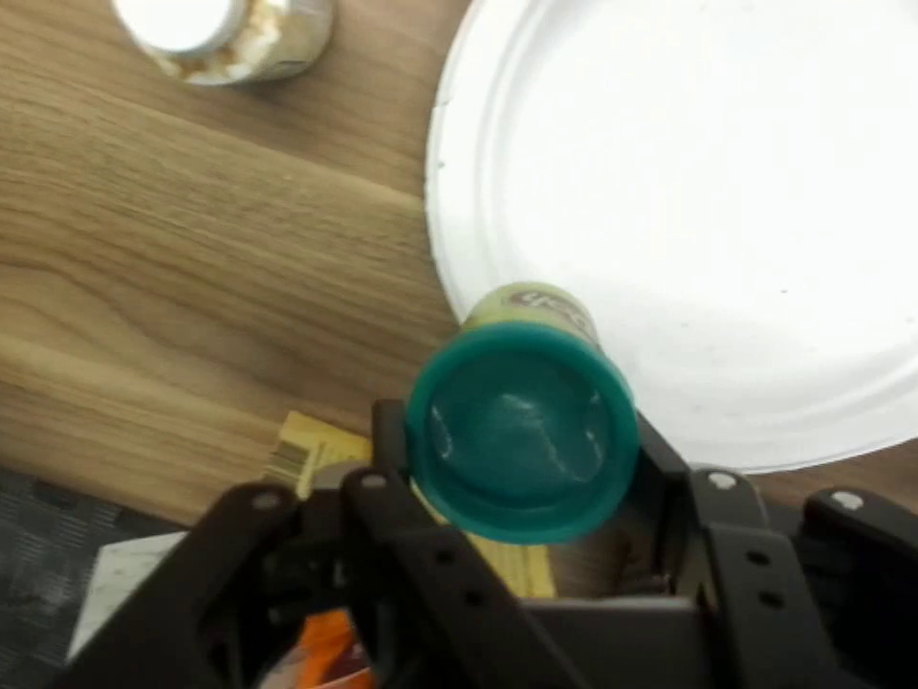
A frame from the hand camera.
### Does the width of the teal lid exceed 20 mm? Return a boolean.
True

### how far away is the white plate from the camera in this shot
A rough figure will do.
Estimated at 239 mm.

### How far is the white plate @ (708, 159) located from the teal lid @ (521, 422)? A rough figure will do.
Roughly 146 mm.

### Depth of the teal lid from the viewer? A rough figure will do.
Approximately 150 mm.

